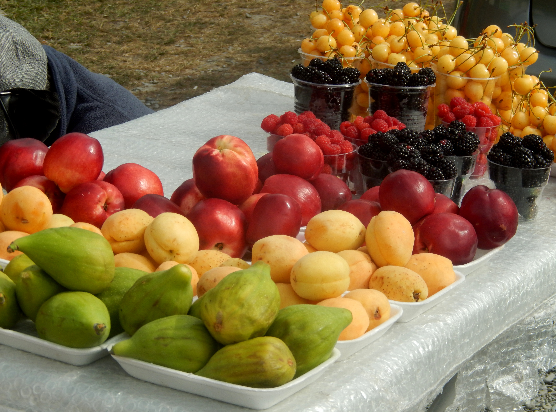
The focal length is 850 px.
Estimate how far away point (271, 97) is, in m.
1.396
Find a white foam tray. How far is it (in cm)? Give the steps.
Pixel: (428, 302)
Opposite edges: (397, 319), (465, 279)
Size in the image = √((465 − 397)² + (319 − 279)²) = 79 px
Physical size ≈ 6.4 cm
Distance from the camera = focal length × physical size / size in the image = 850 × 6.4 / 79 = 68.9 cm
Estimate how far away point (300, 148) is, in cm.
85.0
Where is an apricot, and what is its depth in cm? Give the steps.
Pixel: (334, 231)
Opposite edges: (305, 231), (365, 231)
Size in the image = 365 − 305 = 60 px
Physical size ≈ 5.2 cm
Distance from the camera = focal length × physical size / size in the image = 850 × 5.2 / 60 = 73.7 cm
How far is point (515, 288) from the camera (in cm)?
78.3
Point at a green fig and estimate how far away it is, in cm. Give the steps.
Pixel: (71, 257)
Opposite edges: (15, 239), (113, 273)
Size in the image = √((113 − 15)² + (273 − 239)²) = 104 px
Physical size ≈ 7.4 cm
Distance from the camera = focal length × physical size / size in the image = 850 × 7.4 / 104 = 60.5 cm
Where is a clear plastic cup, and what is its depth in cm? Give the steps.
Pixel: (461, 89)
Opposite edges: (434, 92), (494, 87)
Size in the image = √((494 − 434)² + (92 − 87)²) = 60 px
Physical size ≈ 7.5 cm
Distance from the camera = focal length × physical size / size in the image = 850 × 7.5 / 60 = 106.2 cm
